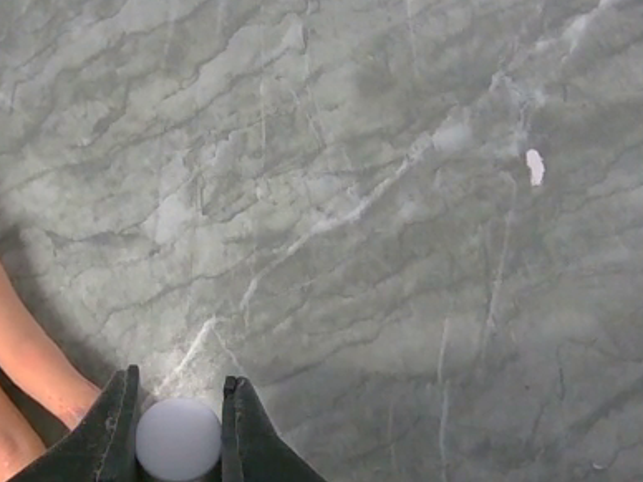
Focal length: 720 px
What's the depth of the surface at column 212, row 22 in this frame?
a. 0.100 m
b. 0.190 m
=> b. 0.190 m
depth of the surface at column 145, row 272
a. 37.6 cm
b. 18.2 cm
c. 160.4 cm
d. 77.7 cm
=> b. 18.2 cm
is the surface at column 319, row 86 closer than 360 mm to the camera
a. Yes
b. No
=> a. Yes
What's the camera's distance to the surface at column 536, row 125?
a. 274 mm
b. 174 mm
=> b. 174 mm
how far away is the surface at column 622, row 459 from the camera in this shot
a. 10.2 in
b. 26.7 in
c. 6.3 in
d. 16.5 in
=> c. 6.3 in
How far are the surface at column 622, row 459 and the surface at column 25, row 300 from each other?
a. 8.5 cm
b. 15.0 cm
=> b. 15.0 cm
